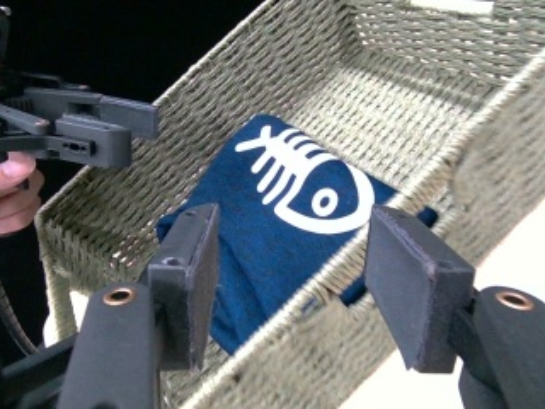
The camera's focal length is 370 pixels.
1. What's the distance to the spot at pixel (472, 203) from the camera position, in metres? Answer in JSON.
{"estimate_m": 0.208}
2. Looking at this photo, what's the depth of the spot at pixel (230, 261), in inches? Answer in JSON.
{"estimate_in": 11.5}
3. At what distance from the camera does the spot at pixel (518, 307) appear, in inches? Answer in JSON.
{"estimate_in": 2.6}
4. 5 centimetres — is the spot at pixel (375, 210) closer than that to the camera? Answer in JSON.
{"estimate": false}
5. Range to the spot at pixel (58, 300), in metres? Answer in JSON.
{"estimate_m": 0.251}
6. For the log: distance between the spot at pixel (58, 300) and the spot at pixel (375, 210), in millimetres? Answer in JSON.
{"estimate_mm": 243}
